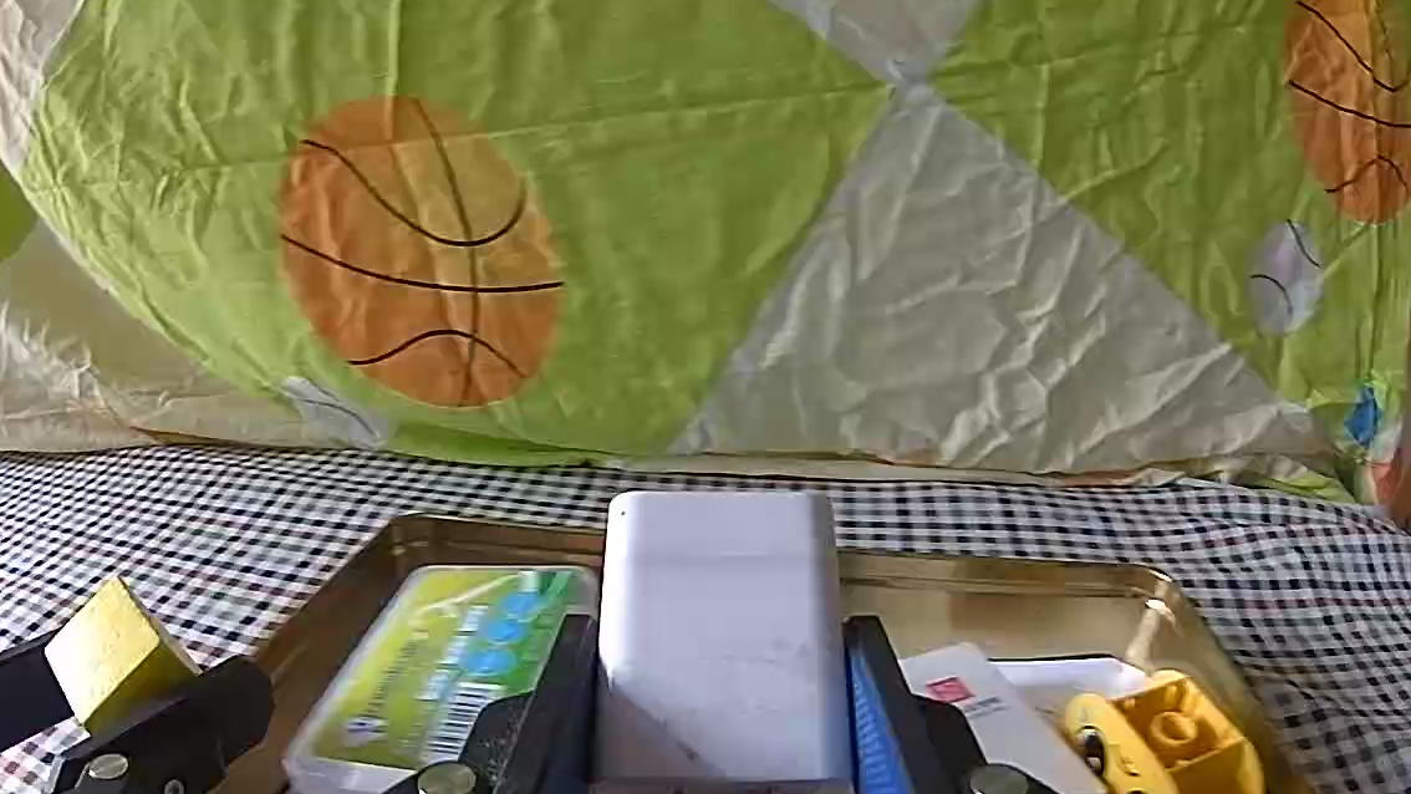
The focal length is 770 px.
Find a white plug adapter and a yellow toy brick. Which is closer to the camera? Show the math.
White plug adapter: at (721, 641), depth ≈ 10.7 cm
Yellow toy brick: at (1181, 741), depth ≈ 16.4 cm
Depths: 10.7 < 16.4
Closer: white plug adapter
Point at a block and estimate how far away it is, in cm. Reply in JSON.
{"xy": [117, 653], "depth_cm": 10.5}
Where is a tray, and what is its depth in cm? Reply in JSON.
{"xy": [1181, 604], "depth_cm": 22.3}
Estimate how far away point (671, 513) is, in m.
0.119
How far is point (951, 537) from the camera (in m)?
0.355
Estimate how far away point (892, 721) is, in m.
0.089
